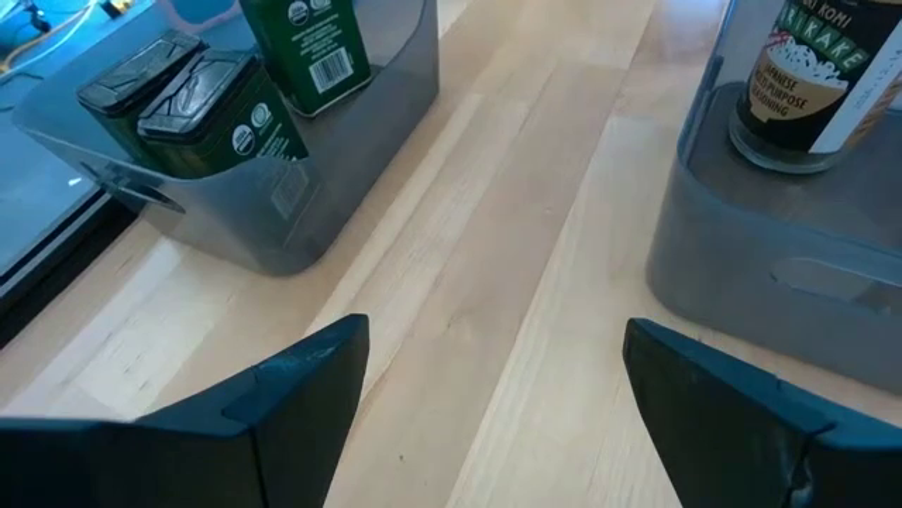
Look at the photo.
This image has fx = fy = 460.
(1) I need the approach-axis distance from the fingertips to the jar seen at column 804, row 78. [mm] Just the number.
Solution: 118
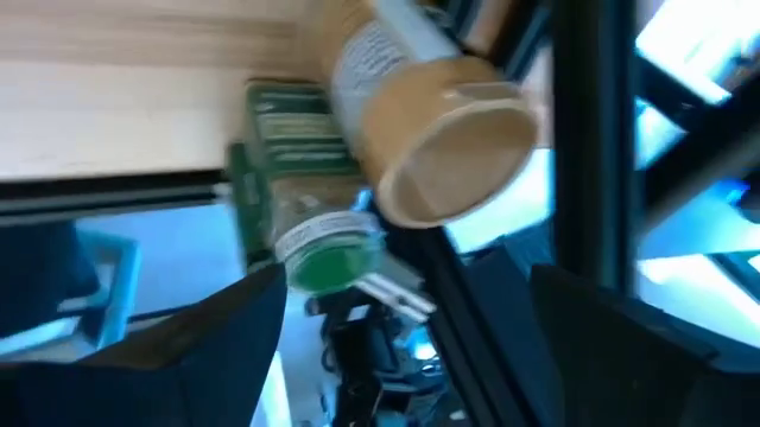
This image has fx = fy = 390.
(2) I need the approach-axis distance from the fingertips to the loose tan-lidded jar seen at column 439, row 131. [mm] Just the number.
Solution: 19
